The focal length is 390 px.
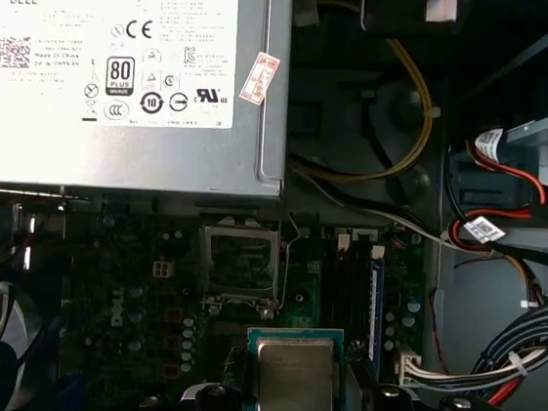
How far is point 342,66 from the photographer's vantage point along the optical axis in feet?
0.880

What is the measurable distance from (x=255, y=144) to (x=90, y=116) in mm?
52

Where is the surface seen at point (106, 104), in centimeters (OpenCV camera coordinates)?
(-5.1, -3.1, 11.8)

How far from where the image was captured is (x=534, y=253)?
0.608 ft

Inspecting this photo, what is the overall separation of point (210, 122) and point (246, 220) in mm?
111

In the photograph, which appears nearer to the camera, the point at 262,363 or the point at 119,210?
the point at 262,363

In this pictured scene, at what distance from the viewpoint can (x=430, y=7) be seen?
122mm

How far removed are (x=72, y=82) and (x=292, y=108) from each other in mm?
170

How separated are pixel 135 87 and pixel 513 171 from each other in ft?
0.567

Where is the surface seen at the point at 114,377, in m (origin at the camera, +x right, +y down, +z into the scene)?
(-0.107, 0.116, 0.256)

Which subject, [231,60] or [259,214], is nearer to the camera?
[231,60]

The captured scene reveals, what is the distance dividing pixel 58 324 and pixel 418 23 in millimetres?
222

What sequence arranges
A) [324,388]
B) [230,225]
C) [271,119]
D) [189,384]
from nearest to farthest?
[271,119]
[324,388]
[230,225]
[189,384]

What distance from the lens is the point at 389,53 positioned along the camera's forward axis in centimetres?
23.8

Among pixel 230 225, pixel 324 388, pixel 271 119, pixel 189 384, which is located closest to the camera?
pixel 271 119

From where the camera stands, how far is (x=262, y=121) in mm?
116

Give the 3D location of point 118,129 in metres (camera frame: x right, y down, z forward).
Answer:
(-0.047, -0.023, 0.118)

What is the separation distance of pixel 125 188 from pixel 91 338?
0.596ft

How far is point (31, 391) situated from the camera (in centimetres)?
19.8

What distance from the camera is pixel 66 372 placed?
0.826 feet

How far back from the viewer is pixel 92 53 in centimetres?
11.9

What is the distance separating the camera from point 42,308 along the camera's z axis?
0.200 m
